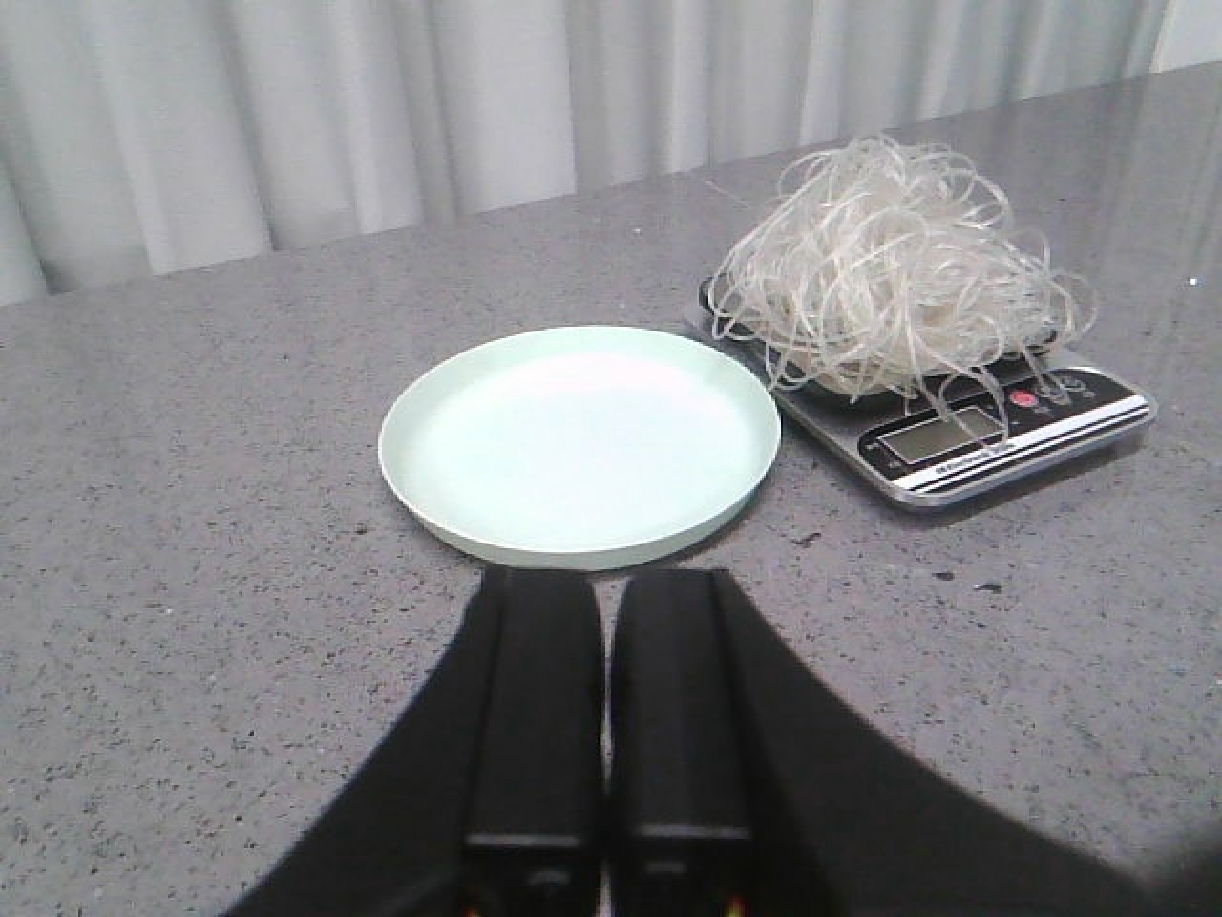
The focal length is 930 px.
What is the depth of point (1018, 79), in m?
0.922
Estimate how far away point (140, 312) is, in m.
0.610
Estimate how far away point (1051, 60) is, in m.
0.923
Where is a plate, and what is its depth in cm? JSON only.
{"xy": [596, 447], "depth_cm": 44.7}
